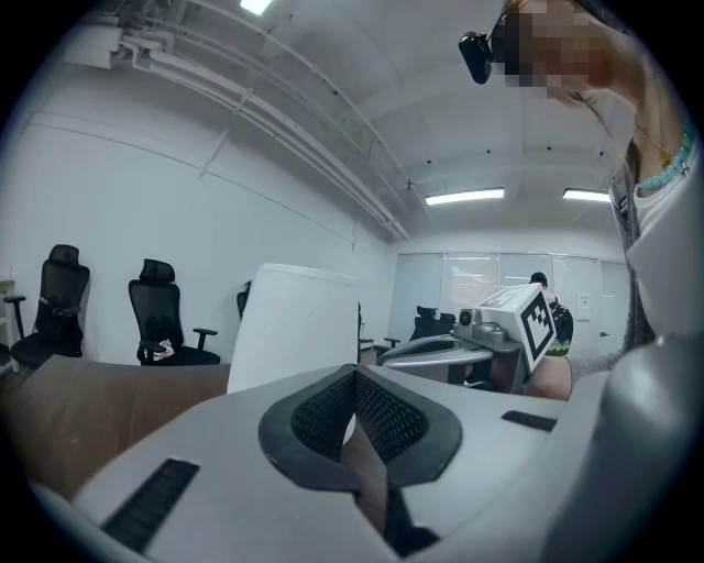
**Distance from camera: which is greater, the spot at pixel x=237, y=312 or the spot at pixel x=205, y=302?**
The spot at pixel x=237, y=312.

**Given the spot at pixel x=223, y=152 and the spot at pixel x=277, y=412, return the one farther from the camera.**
The spot at pixel x=223, y=152.

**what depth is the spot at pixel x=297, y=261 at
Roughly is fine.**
About 2.1 m.

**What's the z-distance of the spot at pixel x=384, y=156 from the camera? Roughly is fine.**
About 2.6 m.

